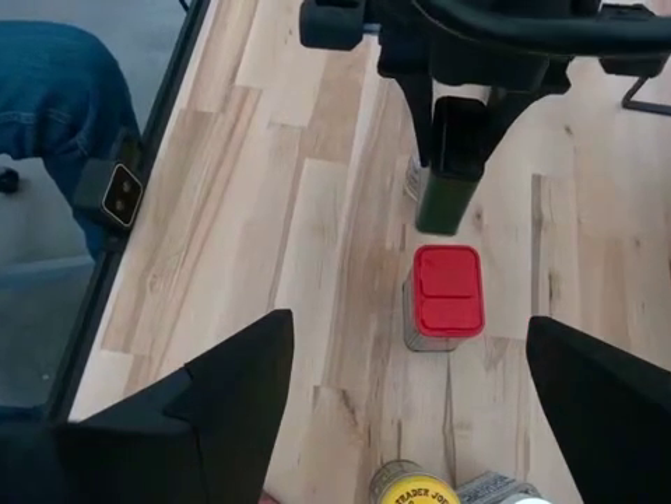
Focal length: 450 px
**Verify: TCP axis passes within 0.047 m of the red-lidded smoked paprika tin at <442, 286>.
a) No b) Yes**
a) No

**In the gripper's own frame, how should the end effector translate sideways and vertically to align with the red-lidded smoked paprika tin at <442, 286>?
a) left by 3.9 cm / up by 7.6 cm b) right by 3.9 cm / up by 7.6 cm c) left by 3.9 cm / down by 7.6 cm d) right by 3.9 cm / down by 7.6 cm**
d) right by 3.9 cm / down by 7.6 cm

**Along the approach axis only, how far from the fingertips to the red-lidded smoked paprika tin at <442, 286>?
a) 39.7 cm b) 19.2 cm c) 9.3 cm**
b) 19.2 cm

